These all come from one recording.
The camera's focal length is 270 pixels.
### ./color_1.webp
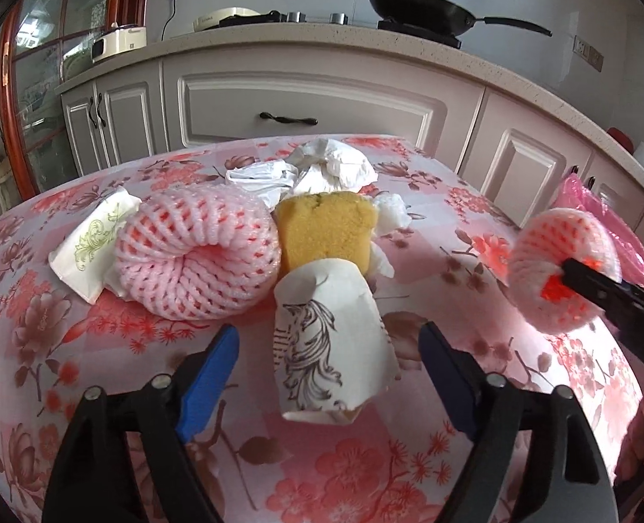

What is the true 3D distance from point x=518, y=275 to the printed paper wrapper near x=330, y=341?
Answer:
12.6 cm
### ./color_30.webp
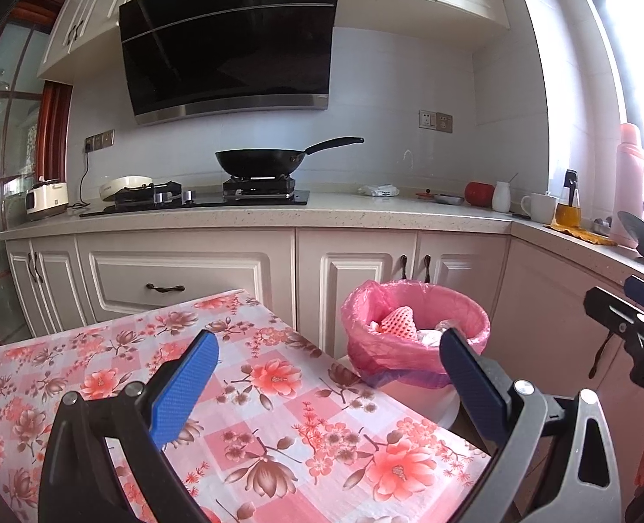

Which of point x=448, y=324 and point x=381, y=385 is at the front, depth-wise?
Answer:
point x=381, y=385
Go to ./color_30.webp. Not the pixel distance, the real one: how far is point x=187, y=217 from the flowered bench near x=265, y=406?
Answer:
46.4 cm
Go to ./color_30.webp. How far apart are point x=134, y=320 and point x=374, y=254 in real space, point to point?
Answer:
58.1 cm
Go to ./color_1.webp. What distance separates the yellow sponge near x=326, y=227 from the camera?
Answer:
13.5 cm
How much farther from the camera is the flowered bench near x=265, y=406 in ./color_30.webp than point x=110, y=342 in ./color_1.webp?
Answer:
18.1 cm
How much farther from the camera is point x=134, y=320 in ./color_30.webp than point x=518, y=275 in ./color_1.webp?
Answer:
33.3 cm
